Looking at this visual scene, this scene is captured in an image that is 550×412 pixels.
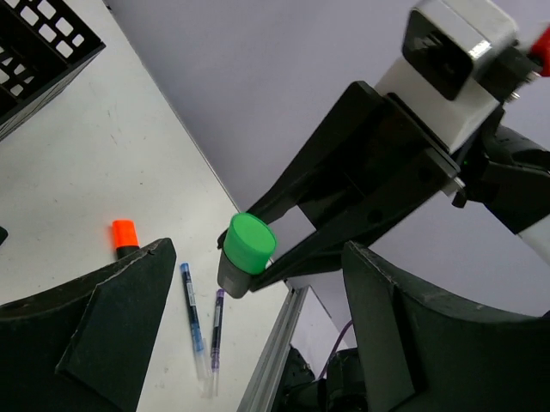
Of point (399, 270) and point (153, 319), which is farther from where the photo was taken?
point (153, 319)

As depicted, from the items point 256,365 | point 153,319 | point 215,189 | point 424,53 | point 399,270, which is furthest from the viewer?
point 215,189

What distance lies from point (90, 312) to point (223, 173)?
62.5 cm

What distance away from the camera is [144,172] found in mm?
468

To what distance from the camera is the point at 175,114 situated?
619 mm

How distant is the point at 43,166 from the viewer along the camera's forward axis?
33.9cm

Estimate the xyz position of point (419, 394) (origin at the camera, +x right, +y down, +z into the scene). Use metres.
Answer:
(0.033, 0.040, 0.073)

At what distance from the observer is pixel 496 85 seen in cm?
15.2

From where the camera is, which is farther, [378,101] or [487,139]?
[487,139]

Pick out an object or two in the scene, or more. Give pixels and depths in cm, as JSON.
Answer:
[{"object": "green cap", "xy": [251, 239], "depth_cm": 15.9}]

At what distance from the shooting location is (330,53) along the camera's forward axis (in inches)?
22.96

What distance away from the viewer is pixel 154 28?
64.4 cm

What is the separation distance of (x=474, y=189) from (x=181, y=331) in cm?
33.1

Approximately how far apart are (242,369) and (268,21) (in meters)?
0.566

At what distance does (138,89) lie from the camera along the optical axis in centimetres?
55.2

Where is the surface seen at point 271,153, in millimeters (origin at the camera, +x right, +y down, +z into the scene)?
(5, -110, 661)

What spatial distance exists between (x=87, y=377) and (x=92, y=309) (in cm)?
1.6

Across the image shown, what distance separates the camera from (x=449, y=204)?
0.606m
